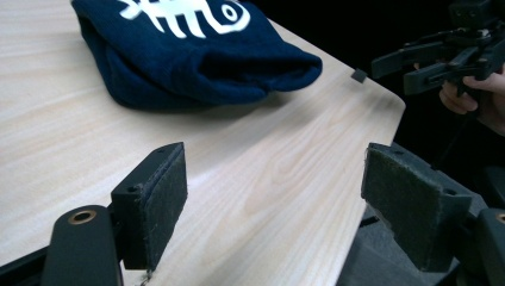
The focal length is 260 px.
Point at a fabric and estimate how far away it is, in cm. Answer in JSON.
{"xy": [186, 53], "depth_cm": 19.0}
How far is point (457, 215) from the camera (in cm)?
6.5
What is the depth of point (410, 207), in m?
0.074
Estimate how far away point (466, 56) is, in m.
0.263
